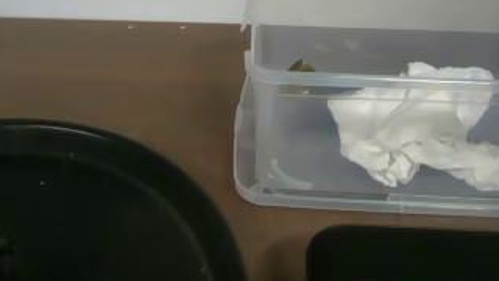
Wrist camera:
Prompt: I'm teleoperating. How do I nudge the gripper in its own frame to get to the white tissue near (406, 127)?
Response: 10 cm to the right, 10 cm down, 22 cm forward

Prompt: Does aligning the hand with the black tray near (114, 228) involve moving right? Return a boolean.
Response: false

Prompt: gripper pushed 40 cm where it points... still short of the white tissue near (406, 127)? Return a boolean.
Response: false

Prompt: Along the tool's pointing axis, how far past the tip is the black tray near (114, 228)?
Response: 18 cm

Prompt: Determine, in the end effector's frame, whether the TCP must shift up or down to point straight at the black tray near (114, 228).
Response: down

